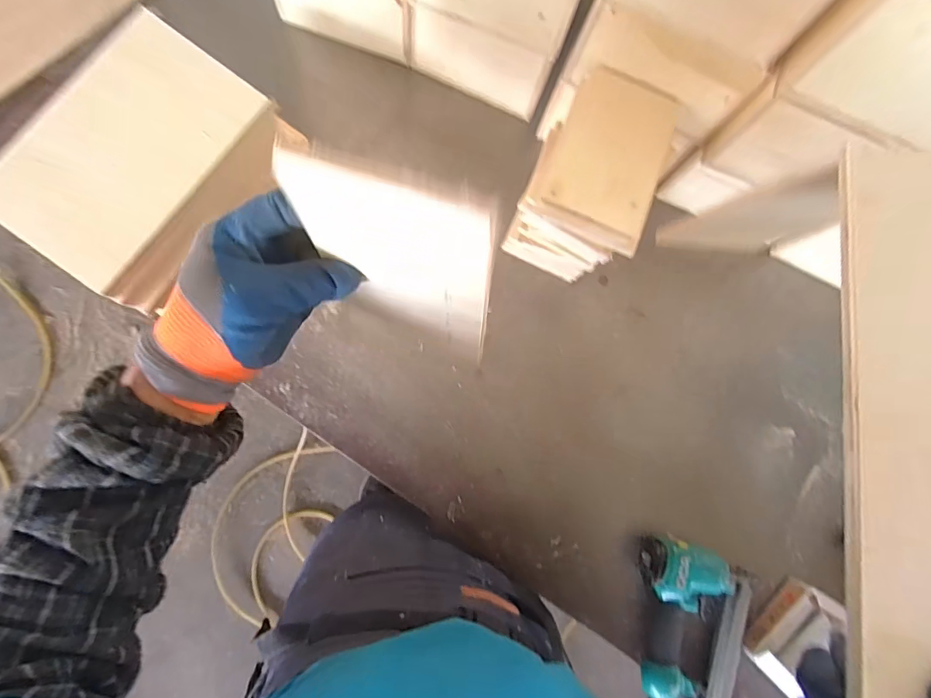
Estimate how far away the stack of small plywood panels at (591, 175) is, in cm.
61.7
